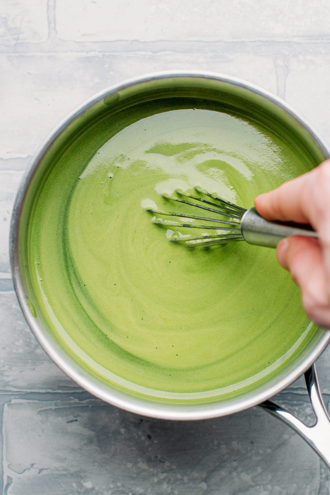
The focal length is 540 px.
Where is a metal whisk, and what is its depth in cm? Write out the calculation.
Location: (228, 223)
Endpoints: (146, 208), (317, 236)
Size in the image = √((317 - 146)² + (236 - 208)²) = 173 px
Real size ≈ 11.2 cm
Depth = focal length · real size / size in the image = 540 · 11.2 / 173 = 35.0 cm
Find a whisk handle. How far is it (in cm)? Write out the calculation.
Location: (270, 229)
Endpoints: (240, 226), (316, 233)
Size in the image = √((316 - 240)² + (233 - 226)²) = 76 px
Real size ≈ 4.2 cm
Depth = focal length · real size / size in the image = 540 · 4.2 / 76 = 29.8 cm
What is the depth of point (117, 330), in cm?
37.3
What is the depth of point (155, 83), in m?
0.35
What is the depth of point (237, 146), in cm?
37.2
